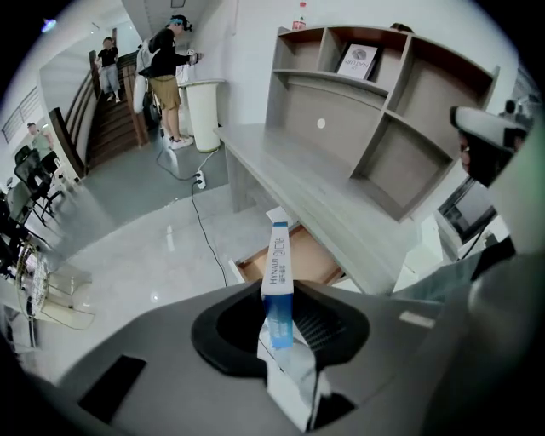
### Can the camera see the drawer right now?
Yes

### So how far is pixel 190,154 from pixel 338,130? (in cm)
~148.9 cm

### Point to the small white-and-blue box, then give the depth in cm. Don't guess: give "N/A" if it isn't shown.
277,271, 10.1 cm

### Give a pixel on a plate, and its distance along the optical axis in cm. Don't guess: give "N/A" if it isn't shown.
N/A

